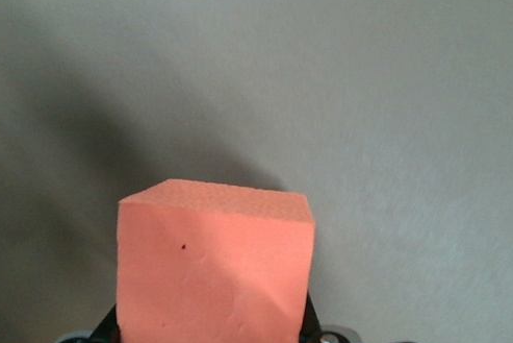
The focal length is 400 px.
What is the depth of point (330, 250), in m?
0.190
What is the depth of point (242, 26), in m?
0.193
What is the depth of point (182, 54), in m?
0.195
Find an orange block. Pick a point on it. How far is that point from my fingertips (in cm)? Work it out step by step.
Where the fingertips would meet: at (216, 301), depth ≈ 16.4 cm
Orange block: at (215, 256), depth ≈ 11.6 cm
Forward = object depth - fingertip depth = 11.6 - 16.4 = -4.8 cm
Right of the fingertips ≈ 0.3 cm
Down from the fingertips ≈ -3.0 cm
Total distance = √(forward² + right² + down²) = √((-4.8)² + 0.3² + (-3.0)²) = 5.7 cm
